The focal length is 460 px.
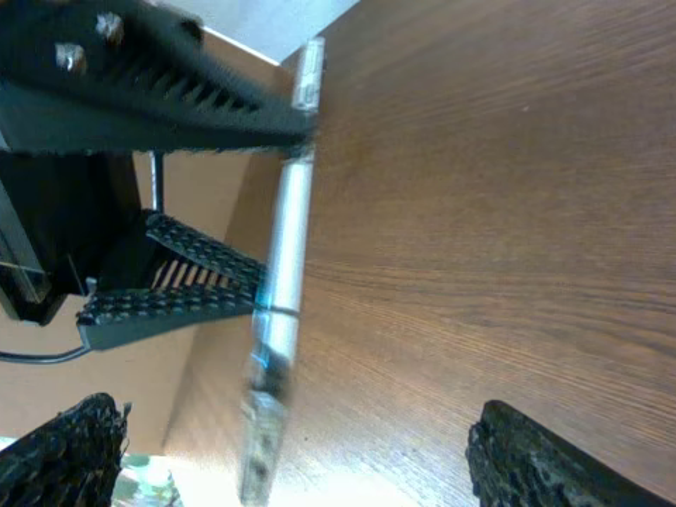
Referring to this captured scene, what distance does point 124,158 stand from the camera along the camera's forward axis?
0.571ft

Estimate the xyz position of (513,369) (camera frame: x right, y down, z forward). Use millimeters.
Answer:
(109, 73, 296)

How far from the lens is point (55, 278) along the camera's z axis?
16.2 centimetres

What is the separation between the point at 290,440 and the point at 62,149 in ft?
1.445

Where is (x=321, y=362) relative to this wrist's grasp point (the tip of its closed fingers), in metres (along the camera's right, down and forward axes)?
(-0.010, 0.079, 0.384)

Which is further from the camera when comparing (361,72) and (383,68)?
(361,72)

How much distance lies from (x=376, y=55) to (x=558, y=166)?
34.0 centimetres

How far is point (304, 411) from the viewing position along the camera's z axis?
47.7cm

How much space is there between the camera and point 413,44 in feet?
1.686

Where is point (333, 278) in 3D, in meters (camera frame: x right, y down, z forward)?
(-0.007, 0.027, 0.509)

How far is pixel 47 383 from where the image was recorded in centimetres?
77.0

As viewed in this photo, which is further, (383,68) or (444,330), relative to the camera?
(383,68)

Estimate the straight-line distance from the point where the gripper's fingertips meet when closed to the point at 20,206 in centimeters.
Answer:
9.5

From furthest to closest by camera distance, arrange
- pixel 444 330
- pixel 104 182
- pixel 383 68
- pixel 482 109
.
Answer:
pixel 383 68, pixel 482 109, pixel 444 330, pixel 104 182

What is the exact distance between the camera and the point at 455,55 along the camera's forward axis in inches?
17.45

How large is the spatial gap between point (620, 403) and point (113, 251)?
0.254 metres

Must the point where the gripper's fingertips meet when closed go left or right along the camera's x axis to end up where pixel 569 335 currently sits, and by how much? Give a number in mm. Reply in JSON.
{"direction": "right", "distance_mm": 141}

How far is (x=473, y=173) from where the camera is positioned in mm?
377

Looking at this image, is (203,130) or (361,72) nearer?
(203,130)

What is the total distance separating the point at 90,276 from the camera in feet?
0.560

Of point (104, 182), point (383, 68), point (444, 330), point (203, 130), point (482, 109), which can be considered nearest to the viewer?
point (203, 130)

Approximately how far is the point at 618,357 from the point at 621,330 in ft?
0.046

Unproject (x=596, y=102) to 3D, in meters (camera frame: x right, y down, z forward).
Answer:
(0.165, -0.097, 0.305)

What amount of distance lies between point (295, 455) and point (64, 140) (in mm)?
438

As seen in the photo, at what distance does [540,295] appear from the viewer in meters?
0.297

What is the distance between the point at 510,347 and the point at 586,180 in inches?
4.48

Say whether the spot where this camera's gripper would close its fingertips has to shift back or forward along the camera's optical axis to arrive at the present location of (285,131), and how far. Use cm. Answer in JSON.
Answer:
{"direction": "forward", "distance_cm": 2.5}
